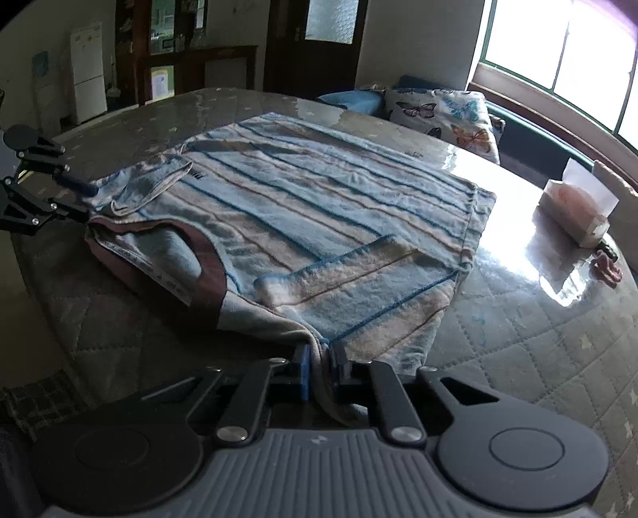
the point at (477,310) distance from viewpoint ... 22.1 cm.
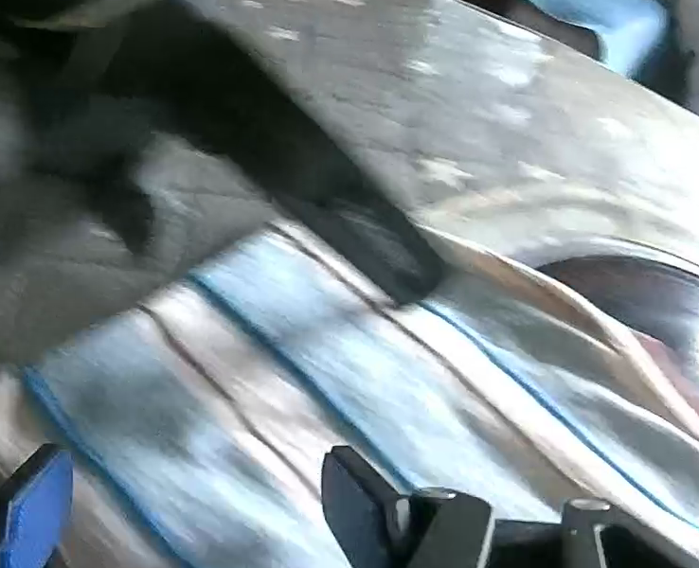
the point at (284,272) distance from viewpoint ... 24.8 cm.
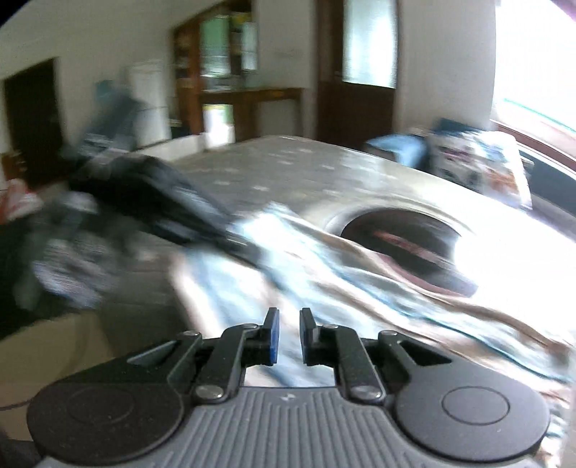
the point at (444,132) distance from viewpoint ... 138.3 cm.
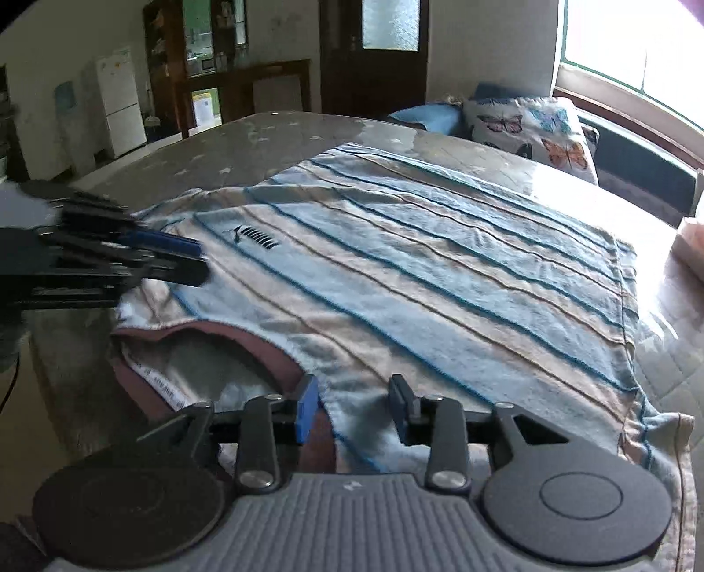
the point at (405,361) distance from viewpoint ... 18.3 cm.
